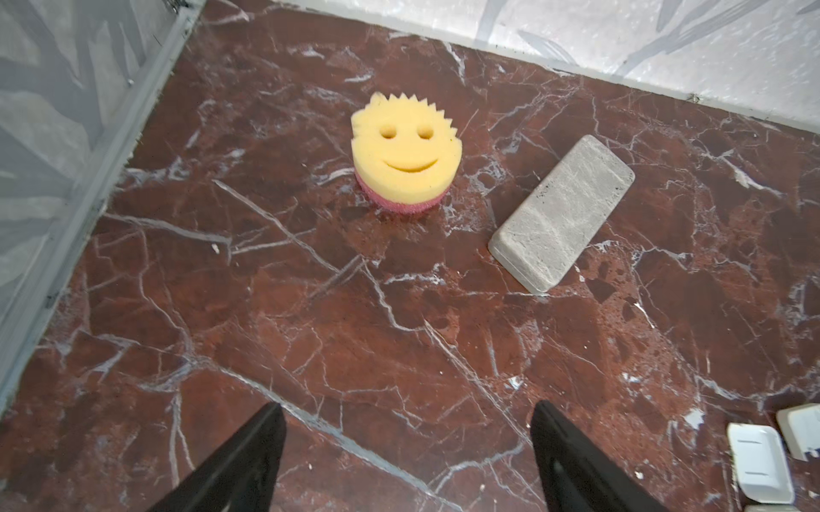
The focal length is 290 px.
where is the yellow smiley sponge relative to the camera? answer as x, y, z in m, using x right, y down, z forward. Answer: (-0.002, -0.083, 0.255)
